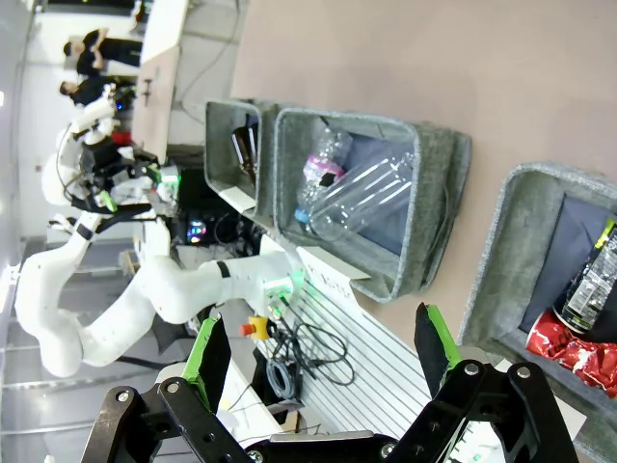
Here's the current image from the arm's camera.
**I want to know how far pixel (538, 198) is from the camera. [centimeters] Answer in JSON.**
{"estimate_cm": 25.3}

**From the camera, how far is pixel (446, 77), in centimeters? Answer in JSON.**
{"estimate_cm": 36.0}

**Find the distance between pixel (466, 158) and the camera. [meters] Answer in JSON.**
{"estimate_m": 0.341}

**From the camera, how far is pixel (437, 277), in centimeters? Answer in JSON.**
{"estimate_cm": 40.2}

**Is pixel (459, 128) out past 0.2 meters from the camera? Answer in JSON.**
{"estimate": true}

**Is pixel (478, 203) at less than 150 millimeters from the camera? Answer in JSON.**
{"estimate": false}

